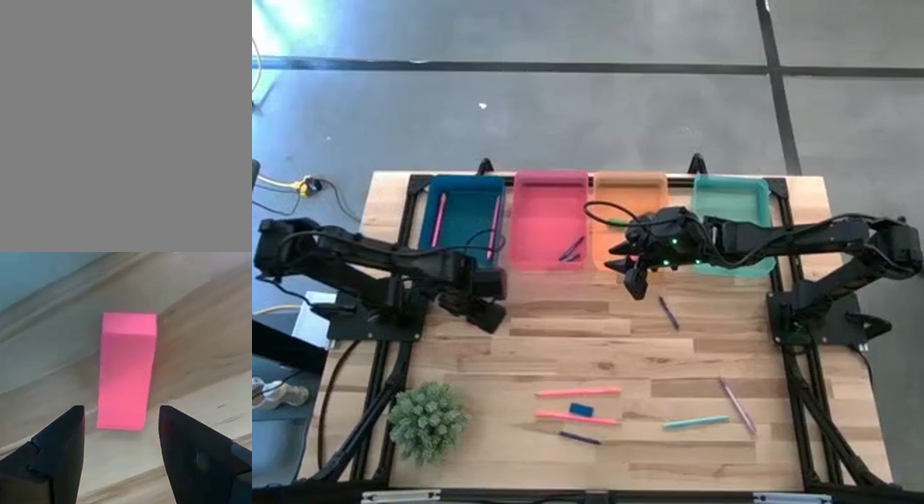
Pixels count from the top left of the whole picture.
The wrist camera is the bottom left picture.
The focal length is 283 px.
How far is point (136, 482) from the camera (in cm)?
14.6
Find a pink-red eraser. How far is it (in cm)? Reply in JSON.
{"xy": [127, 370], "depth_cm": 11.5}
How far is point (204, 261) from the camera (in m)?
0.10
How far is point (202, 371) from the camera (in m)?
0.12
